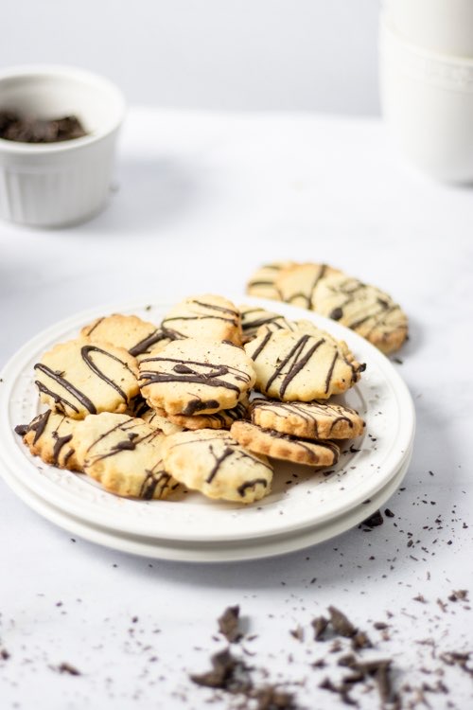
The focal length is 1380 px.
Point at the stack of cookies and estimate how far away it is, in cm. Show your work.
Position in the image: (192, 399)
Edge pixels: (16, 428), (357, 380)
Apparent size = √((357 − 16)² + (428 − 380)²) = 344 px
True size ≈ 16.9 cm
Distance from the camera = focal length × true size / apparent size = 1380 × 16.9 / 344 = 67.8 cm
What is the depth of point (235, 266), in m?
0.876
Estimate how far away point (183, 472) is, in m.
0.635
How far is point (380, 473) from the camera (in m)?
0.657
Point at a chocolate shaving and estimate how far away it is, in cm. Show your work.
Position in the image: (224, 674)
Edge pixels: (191, 675), (245, 674)
Apparent size = √((245 − 191)² + (675 − 674)²) = 54 px
True size ≈ 2.3 cm
Distance from the camera = focal length × true size / apparent size = 1380 × 2.3 / 54 = 58.8 cm
